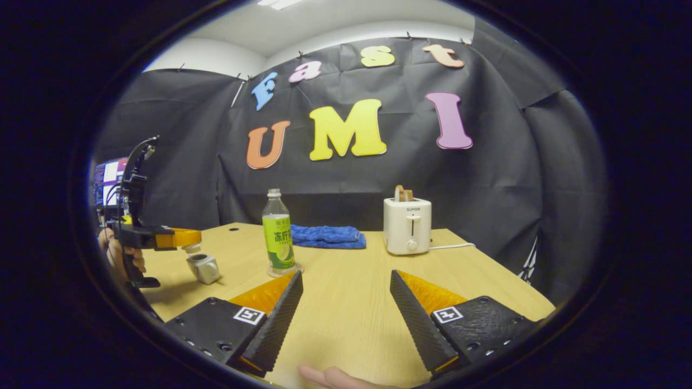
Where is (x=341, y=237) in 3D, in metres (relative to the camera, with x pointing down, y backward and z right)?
(0.144, -0.553, -0.020)

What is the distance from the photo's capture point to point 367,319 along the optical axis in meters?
0.199

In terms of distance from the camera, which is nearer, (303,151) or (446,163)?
(446,163)

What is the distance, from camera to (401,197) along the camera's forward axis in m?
0.503

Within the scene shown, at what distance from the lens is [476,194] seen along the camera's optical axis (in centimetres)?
55.5

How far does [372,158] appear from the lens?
2.265ft

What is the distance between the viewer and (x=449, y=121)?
1.873 feet

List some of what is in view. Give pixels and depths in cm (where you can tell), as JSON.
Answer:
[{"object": "small white teapot", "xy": [204, 268]}, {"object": "bottle", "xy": [278, 240], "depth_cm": 33.7}, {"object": "monitor", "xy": [108, 181]}, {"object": "lid", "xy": [190, 248]}]

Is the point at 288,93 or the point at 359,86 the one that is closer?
the point at 359,86

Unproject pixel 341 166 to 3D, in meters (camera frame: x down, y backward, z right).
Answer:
(-0.160, -0.738, -0.024)

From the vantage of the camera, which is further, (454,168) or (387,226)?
(454,168)

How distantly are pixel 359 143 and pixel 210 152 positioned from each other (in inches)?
46.63

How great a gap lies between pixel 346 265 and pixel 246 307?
358 mm

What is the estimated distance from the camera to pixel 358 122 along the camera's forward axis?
0.712 m

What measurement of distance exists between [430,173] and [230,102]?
174.4 cm

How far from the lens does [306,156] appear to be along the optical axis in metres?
0.804

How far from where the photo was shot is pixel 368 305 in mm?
238

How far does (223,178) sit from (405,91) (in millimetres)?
1337
